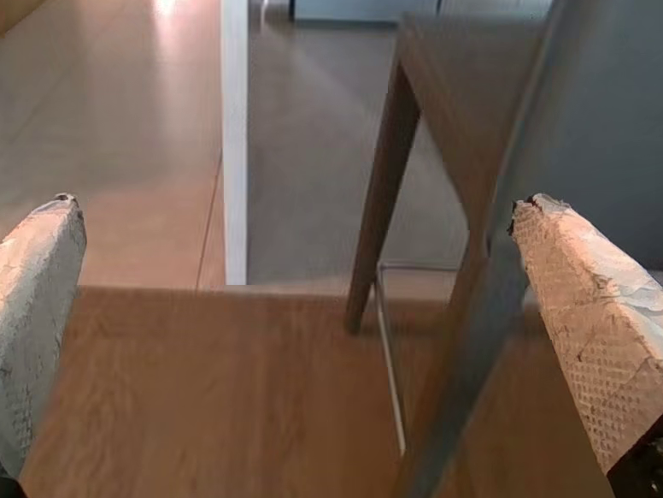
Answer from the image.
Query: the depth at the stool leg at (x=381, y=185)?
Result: 84 centimeters.
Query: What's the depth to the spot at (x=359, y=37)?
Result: 228 centimeters.
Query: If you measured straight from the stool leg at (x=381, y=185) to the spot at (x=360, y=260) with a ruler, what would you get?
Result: 14 centimeters.
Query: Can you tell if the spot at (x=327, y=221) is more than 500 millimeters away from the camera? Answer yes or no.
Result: Yes.
